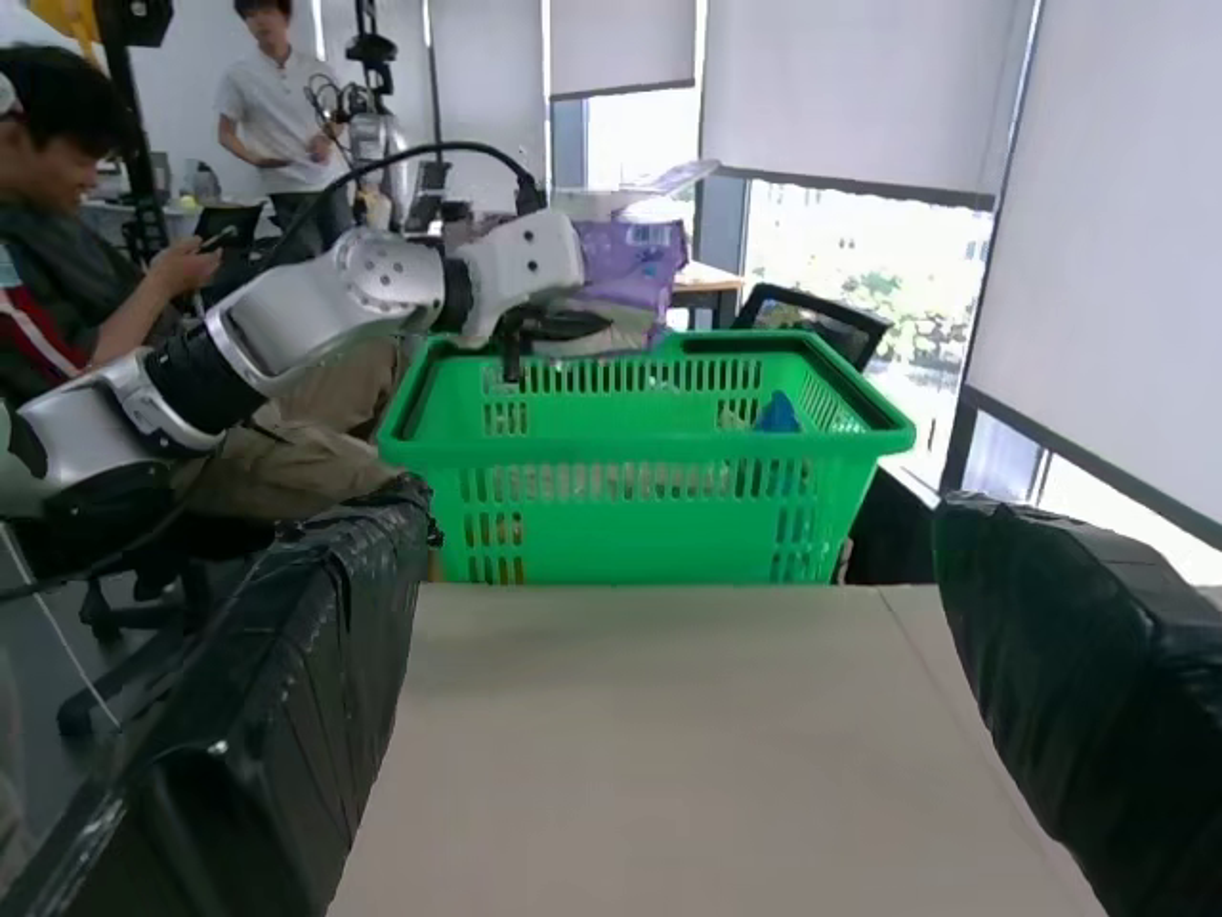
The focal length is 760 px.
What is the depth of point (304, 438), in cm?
89.5
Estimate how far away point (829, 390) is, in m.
0.71
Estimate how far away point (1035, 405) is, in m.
1.01
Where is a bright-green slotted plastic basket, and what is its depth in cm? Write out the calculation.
Position in the image: (621, 469)
Edges: (384, 457), (879, 457)
Apparent span = 879 - 384 = 495 px
True span ≈ 36.4 cm
Distance = focal length * true span / apparent span = 760 * 36.4 / 495 = 55.9 cm
